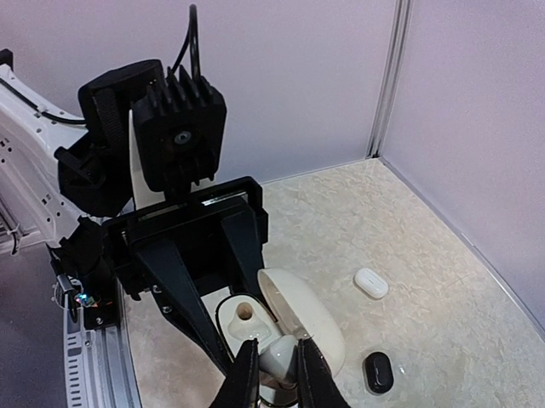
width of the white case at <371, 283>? 1.5in
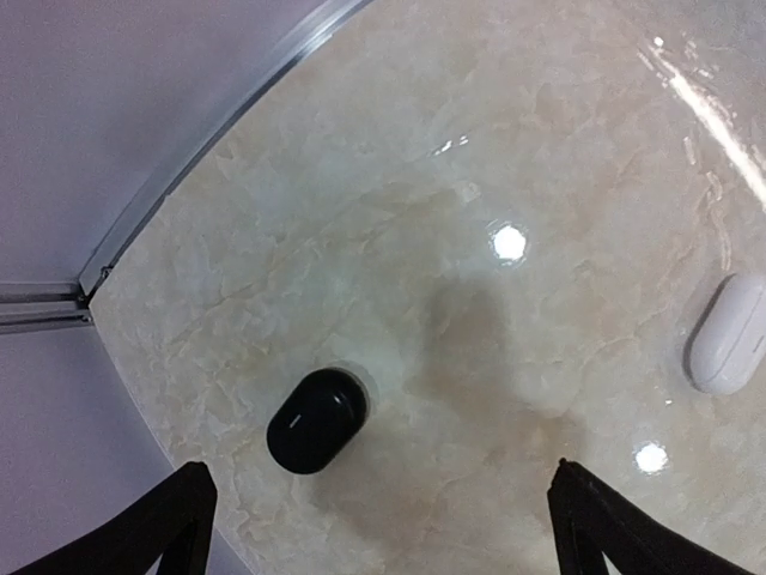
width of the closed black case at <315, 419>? 1.5in
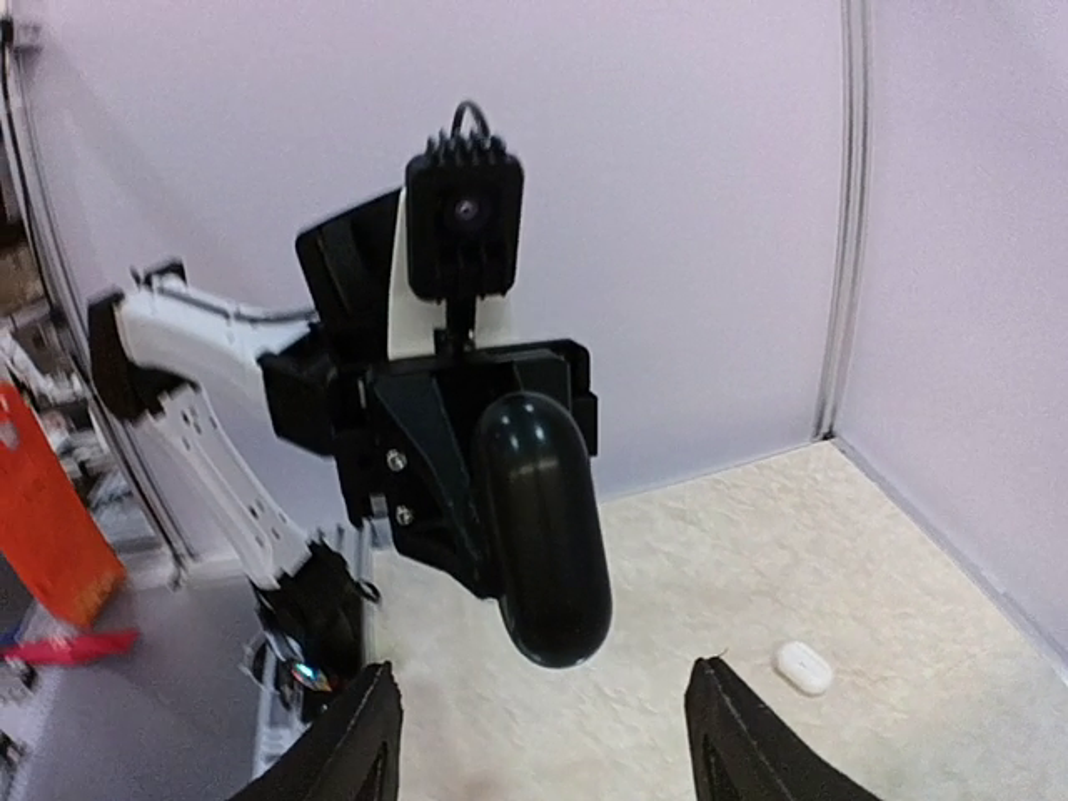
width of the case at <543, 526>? 1.0in
